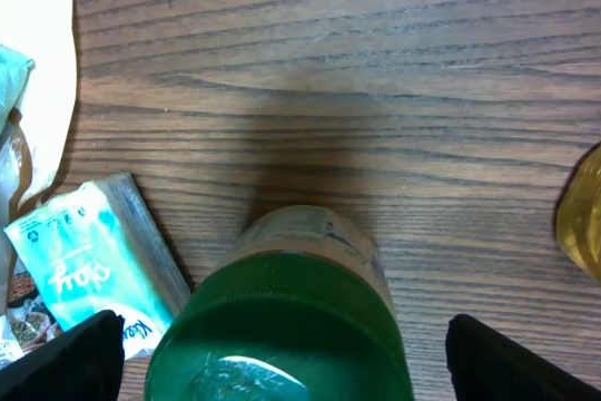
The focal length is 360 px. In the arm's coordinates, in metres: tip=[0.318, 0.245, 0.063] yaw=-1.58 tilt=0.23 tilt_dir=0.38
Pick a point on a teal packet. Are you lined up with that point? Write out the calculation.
Teal packet: pixel (88, 241)
Where the gripper would land: (293, 331)
Gap right in the image ≈ -0.088 m
Gap up in the image ≈ 0.006 m
Image right, in the arm's axes = (cos(yaw), sin(yaw)) = (cos(-1.58), sin(-1.58)) = (-0.009, -1.000)
Image up, in the arm's axes = (-sin(yaw), cos(yaw)) = (1.000, -0.009)
Move = gap right × image right + gap up × image up = -0.088 × (-0.009, -1.000) + 0.006 × (1.000, -0.009) = (0.007, 0.088) m
Target = tip + move = (0.318, 0.245) + (0.007, 0.088) = (0.325, 0.333) m
Distance to move = √(0.007² + 0.088²) = 0.088 m
Lined up (within 0.02 m)? 0.088 ≥ 0.02, so no
